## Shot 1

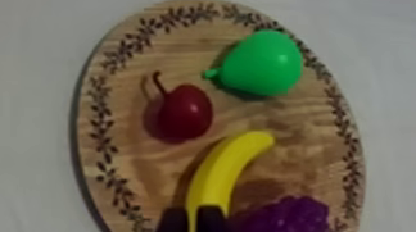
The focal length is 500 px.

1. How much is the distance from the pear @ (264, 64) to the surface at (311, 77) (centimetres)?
About 11.3 cm.
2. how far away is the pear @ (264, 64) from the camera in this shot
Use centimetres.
About 48.8 cm.
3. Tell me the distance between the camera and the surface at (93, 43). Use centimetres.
About 47.6 cm.
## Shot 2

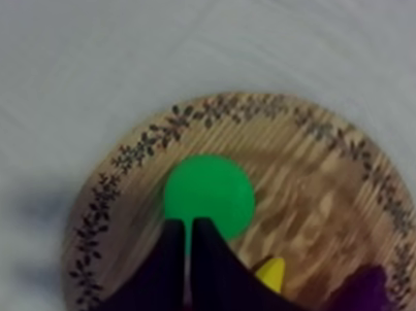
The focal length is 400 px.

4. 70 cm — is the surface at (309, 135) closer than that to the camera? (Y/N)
Y.
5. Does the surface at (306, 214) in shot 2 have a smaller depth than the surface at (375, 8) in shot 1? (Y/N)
Y.
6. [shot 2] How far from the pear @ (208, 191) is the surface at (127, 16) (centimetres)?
About 19.4 cm.
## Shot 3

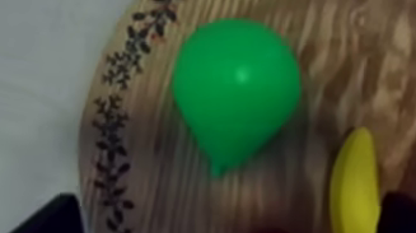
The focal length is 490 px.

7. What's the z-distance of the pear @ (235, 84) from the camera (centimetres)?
About 24.6 cm.
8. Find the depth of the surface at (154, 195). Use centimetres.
About 31.3 cm.
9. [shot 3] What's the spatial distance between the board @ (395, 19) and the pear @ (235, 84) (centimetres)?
About 12.1 cm.
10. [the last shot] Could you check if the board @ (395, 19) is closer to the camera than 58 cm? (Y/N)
Y.
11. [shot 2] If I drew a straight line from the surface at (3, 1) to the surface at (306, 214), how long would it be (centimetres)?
About 36.9 cm.
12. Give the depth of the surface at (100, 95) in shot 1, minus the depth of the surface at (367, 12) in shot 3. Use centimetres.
15.2 cm.
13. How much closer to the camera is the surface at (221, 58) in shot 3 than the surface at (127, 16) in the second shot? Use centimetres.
11.5 cm.
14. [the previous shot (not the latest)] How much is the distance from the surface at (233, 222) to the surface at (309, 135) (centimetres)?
About 11.3 cm.
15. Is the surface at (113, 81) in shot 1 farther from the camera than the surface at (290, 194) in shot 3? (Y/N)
Y.
